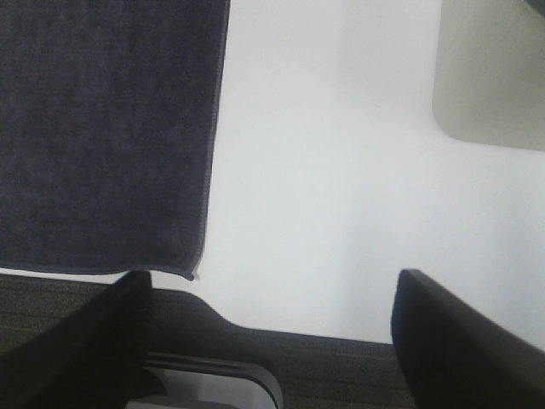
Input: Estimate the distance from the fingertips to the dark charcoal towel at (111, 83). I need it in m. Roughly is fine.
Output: 0.37
